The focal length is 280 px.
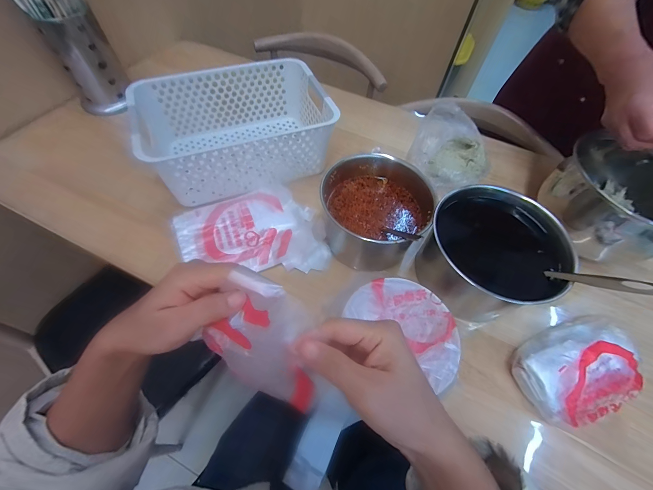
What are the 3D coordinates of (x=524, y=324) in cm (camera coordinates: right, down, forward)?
(28.7, 11.5, 41.1)

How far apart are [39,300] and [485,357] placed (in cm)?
94.2

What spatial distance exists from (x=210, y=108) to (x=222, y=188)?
6.87 inches

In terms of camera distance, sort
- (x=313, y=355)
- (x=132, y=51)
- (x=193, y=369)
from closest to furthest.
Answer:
(x=313, y=355) → (x=193, y=369) → (x=132, y=51)

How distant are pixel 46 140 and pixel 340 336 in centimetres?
75.5

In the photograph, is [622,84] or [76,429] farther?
[622,84]

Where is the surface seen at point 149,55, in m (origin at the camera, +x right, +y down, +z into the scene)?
(-0.451, -0.483, 0.723)

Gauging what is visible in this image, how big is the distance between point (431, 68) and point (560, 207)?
940 millimetres

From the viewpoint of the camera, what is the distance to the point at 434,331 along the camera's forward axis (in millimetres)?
338

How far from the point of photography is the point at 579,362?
1.120 feet

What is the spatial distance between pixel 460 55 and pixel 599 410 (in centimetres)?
160.2

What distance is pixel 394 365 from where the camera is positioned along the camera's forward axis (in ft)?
0.630

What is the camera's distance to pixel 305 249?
436mm

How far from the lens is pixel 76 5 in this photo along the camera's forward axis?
0.471 meters

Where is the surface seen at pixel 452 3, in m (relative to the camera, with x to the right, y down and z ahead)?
(0.453, -0.865, 1.015)

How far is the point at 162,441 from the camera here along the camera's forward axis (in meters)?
0.853

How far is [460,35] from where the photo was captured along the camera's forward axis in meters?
1.040

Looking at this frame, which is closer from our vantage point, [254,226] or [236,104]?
[254,226]

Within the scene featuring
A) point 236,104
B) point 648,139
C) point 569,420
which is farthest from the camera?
point 236,104

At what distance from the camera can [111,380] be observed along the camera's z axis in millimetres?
235

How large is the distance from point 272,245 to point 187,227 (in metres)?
0.139

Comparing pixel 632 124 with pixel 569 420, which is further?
pixel 632 124

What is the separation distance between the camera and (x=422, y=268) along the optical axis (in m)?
0.433
